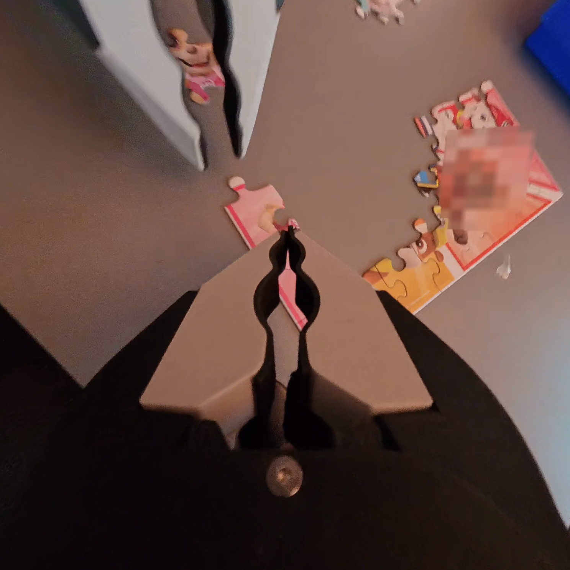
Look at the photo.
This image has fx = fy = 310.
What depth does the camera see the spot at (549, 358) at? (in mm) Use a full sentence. The camera is separated from the spot at (549, 358) by 225 mm.
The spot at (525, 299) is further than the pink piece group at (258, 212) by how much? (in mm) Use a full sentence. The spot at (525, 299) sits deeper in the scene than the pink piece group at (258, 212), by 46 mm.
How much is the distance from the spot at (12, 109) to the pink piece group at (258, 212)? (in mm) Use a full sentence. As the crow flies, the spot at (12, 109) to the pink piece group at (258, 212) is 135 mm.
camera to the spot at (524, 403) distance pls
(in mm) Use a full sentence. From where the picture was taken, the spot at (524, 403) is about 213 mm away.
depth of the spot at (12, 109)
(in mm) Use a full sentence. From the lens, the spot at (12, 109) is about 152 mm away.
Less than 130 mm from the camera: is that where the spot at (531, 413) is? No
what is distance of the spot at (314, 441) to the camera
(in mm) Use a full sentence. The spot at (314, 441) sits 171 mm from the camera.
